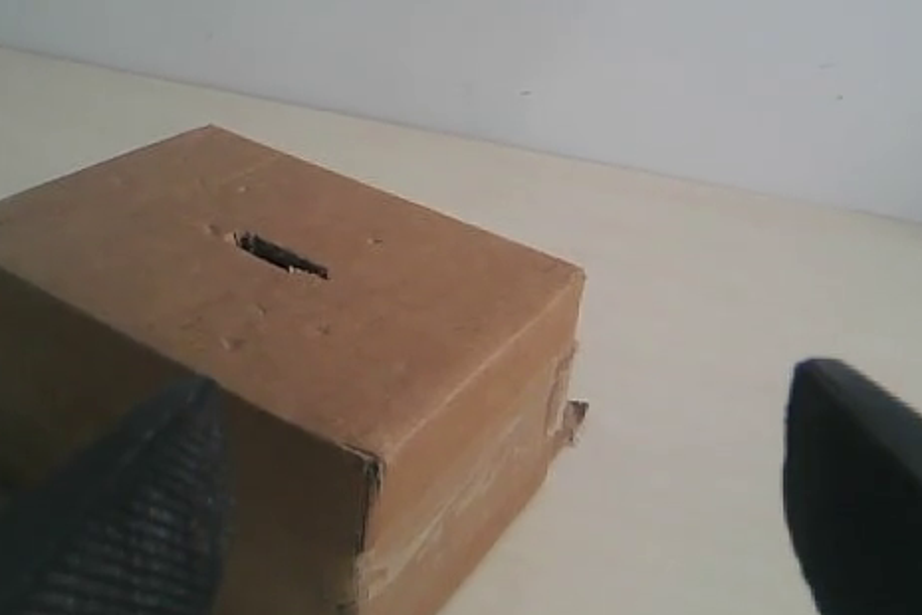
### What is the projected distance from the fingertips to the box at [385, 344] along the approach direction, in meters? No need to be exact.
Roughly 0.17 m ahead of the tips.

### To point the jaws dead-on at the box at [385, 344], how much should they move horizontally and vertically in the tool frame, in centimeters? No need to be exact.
It's 3 cm to the left and 9 cm down.

